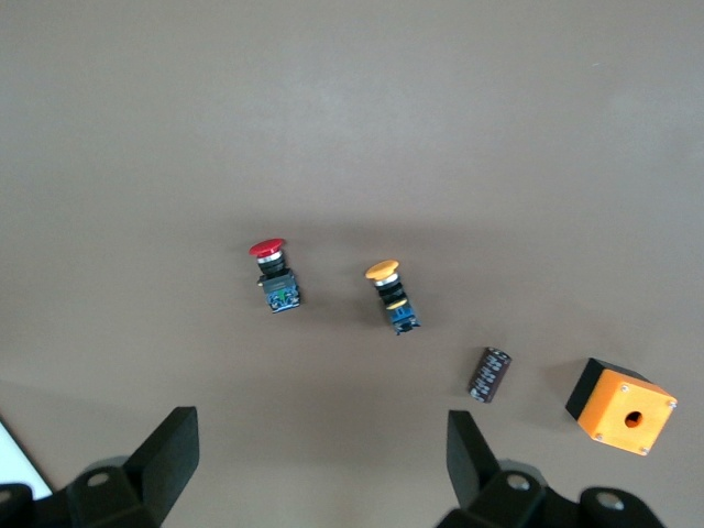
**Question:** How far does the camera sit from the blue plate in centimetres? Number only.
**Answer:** Not in view

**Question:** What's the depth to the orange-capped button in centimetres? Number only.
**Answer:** 47.5

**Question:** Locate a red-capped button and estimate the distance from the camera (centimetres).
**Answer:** (273, 273), 47.0 centimeters

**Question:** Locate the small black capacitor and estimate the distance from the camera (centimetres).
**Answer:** (491, 374), 50.2 centimeters

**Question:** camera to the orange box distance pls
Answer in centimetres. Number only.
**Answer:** 47.4

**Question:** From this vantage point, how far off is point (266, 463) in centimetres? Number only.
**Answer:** 55.5

